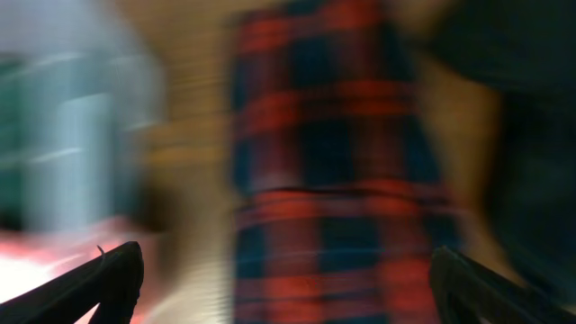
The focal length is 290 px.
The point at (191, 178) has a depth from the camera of 0.264 m.
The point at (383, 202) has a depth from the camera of 0.205 m.
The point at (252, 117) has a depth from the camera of 0.226 m.
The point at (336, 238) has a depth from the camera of 0.196 m.
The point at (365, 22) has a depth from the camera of 0.239 m.
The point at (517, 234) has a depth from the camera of 0.219 m.
